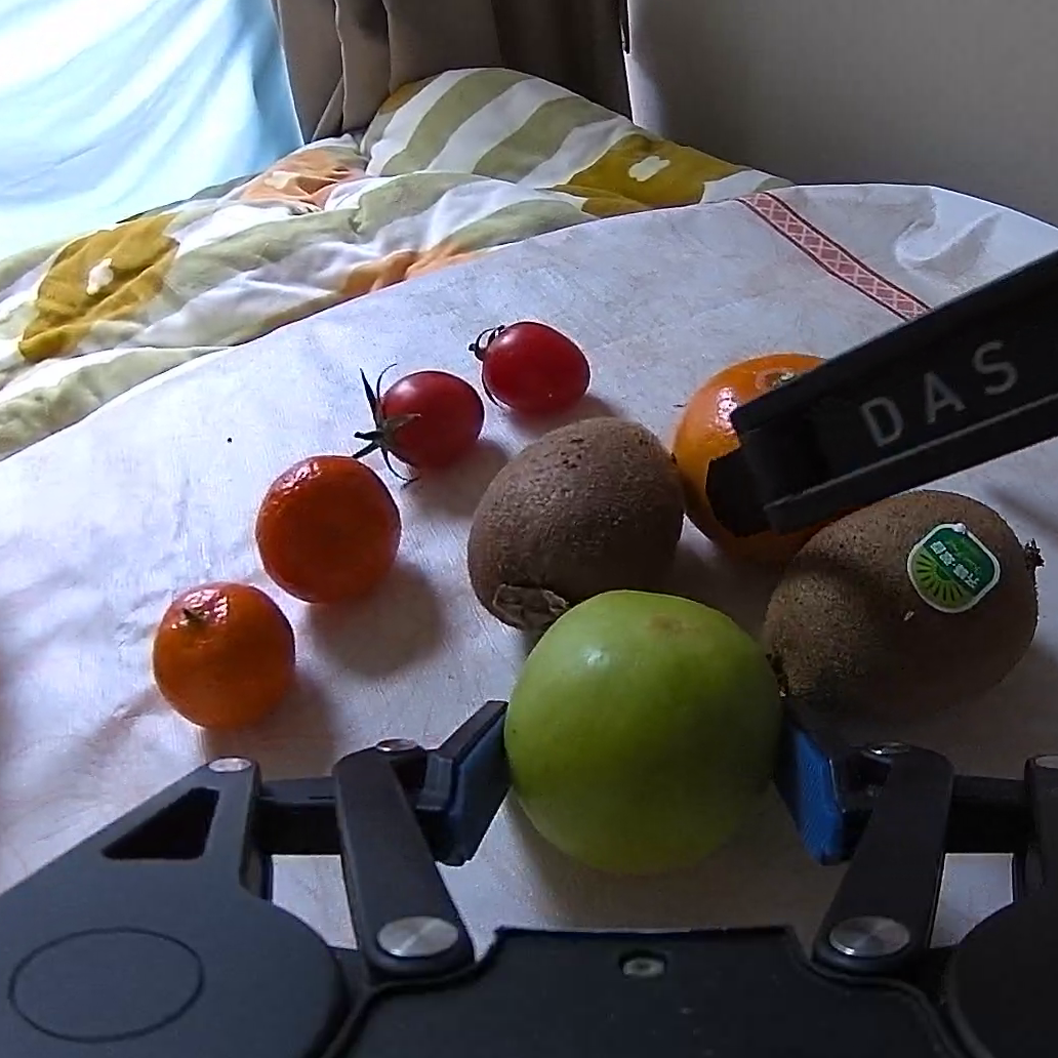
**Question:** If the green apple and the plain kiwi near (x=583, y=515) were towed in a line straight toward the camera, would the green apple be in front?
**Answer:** yes

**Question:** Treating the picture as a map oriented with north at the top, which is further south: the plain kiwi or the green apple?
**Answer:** the green apple

